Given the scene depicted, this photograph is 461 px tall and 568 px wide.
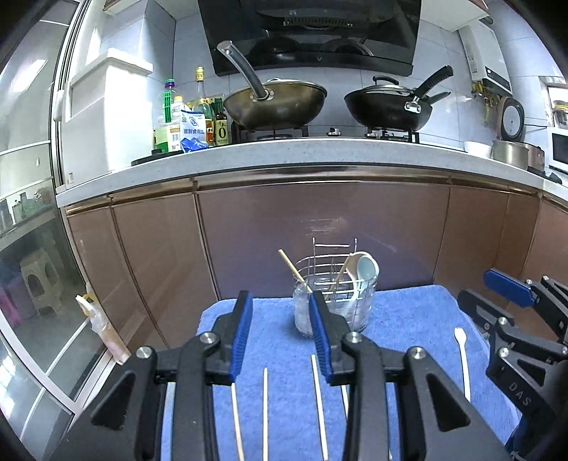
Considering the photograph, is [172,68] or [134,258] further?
[172,68]

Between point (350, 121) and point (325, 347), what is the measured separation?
100.6cm

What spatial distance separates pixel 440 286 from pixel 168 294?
0.732 m

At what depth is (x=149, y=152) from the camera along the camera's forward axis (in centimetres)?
54.9

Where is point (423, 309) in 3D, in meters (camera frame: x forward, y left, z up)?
(0.397, -0.321, -0.158)

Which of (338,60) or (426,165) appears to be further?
(338,60)

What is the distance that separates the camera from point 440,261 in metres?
0.463

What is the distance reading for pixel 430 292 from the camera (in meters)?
0.440

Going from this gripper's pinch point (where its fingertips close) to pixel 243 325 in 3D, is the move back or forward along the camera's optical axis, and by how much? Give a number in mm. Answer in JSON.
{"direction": "back", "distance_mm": 39}

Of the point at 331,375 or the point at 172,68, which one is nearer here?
the point at 331,375

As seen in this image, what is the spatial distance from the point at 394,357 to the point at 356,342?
0.057 ft

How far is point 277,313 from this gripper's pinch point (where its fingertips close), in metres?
0.349

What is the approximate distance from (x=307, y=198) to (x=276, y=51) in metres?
0.746

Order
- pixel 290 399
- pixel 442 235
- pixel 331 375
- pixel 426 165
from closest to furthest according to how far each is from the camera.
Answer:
pixel 331 375, pixel 290 399, pixel 426 165, pixel 442 235

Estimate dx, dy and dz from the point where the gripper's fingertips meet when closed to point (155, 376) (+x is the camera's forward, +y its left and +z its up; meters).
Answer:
(-0.074, 0.045, -0.014)

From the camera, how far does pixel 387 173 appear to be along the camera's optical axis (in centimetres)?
38.3

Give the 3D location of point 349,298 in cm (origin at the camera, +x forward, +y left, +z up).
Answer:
(35.4, -11.7, -10.2)

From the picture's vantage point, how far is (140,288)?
0.530 m

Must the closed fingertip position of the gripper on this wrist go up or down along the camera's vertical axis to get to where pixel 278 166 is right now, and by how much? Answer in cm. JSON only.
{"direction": "up", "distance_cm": 17.0}

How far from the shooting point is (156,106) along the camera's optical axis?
20.80 inches

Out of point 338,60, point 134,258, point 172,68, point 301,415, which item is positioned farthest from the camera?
point 172,68

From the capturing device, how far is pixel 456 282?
1.605ft

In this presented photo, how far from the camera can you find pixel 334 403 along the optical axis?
251mm

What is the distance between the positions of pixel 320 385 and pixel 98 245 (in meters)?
0.672

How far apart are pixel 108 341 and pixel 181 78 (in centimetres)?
127.0

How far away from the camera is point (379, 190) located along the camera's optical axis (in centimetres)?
39.9

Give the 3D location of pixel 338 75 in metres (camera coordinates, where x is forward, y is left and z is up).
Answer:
(0.752, -0.255, 0.735)
